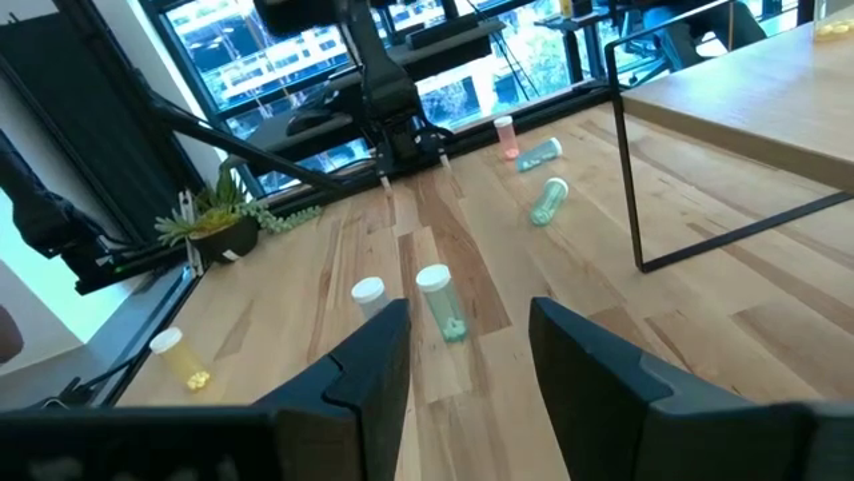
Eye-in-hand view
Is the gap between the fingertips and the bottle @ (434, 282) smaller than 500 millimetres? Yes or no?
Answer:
Yes
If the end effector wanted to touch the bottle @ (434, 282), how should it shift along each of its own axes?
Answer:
Left 13 millimetres / down 89 millimetres / forward 200 millimetres
